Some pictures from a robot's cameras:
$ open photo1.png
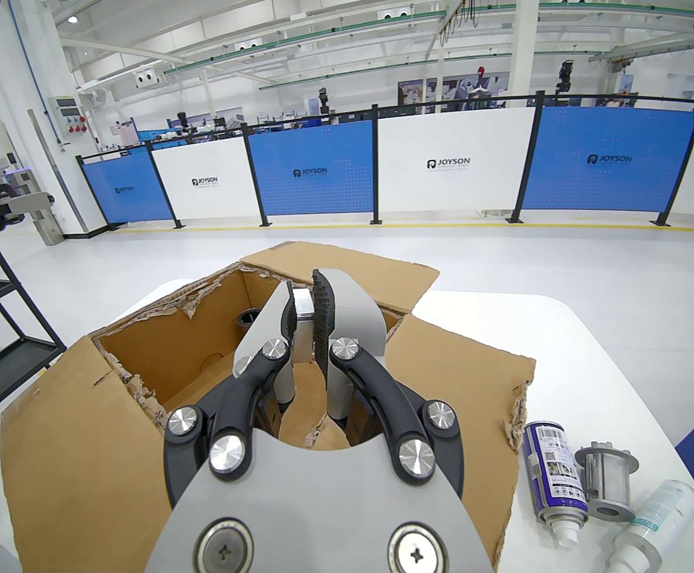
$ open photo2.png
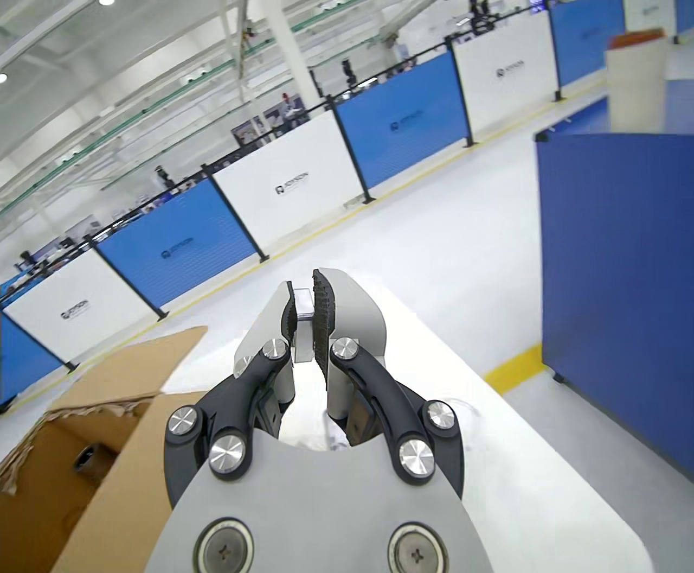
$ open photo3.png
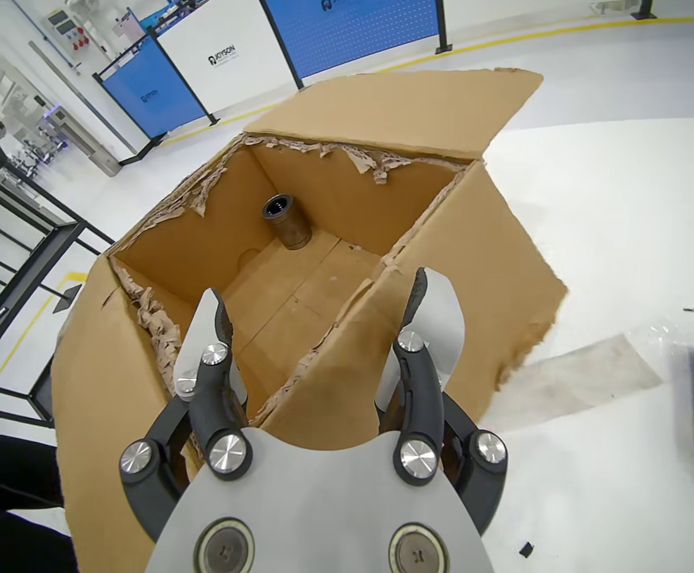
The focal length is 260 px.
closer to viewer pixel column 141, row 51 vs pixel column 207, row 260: Pixel column 207, row 260.
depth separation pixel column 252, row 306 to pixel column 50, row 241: 27.4 inches.
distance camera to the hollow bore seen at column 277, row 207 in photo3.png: 15.8 inches.
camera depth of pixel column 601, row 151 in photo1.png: 85.8 inches.
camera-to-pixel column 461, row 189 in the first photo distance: 105.3 inches.
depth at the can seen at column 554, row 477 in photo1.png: 9.1 inches.
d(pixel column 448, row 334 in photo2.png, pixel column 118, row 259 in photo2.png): 126.2 inches.
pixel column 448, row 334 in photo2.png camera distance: 47.6 inches.
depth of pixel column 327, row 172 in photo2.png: 112.8 inches.
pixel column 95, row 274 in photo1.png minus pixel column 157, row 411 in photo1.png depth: 93.0 inches.
